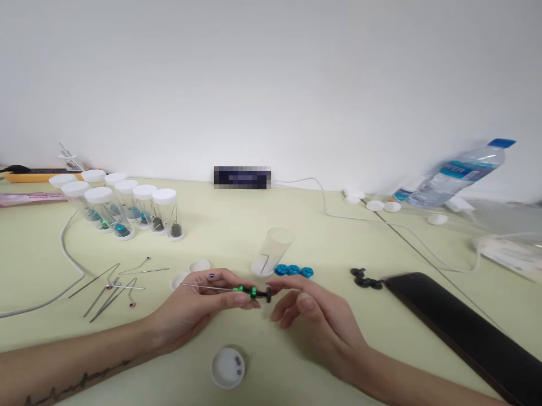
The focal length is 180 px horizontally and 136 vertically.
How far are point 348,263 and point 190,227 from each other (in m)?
0.299

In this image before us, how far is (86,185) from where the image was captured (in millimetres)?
210

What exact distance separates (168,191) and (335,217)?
1.272 ft

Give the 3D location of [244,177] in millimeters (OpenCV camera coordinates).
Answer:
(-76, -96, 494)

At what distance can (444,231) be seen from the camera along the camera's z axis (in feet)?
1.710

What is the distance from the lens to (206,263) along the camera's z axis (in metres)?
0.275

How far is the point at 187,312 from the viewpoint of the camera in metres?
0.168

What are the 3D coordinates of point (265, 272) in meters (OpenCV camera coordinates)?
(-0.010, 0.145, 0.287)

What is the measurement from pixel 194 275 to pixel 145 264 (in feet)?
0.370

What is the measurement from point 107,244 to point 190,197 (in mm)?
210

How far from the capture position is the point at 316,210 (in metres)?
0.479

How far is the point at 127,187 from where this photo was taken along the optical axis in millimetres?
230

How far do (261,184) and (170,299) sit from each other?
392 mm

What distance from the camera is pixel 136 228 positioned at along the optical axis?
0.297 meters

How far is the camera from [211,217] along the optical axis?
0.365m

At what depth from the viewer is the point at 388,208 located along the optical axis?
54.3 centimetres

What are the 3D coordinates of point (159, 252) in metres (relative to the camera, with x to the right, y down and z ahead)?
(-0.189, 0.115, 0.271)
